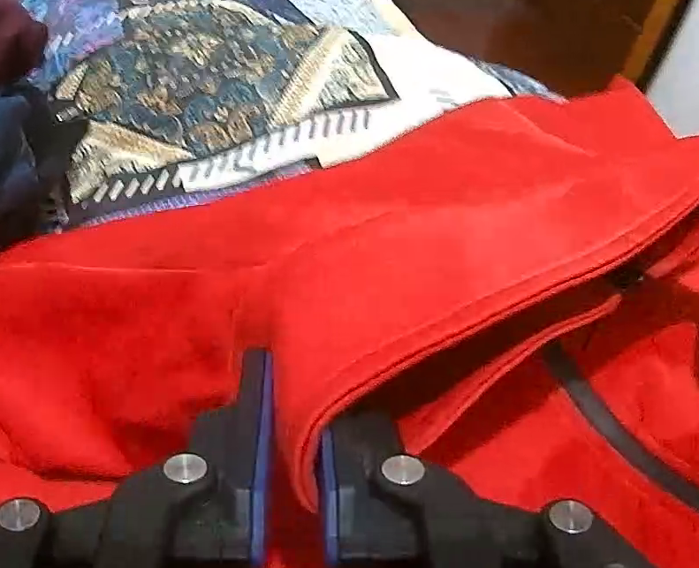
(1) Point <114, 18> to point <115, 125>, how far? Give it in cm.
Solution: 11.0 cm
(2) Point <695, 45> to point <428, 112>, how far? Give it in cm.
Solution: 108.6 cm
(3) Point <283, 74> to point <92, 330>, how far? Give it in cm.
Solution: 22.7 cm
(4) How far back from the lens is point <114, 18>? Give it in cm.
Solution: 35.6 cm
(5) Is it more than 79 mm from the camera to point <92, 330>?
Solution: yes
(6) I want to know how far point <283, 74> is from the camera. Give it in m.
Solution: 0.340 m
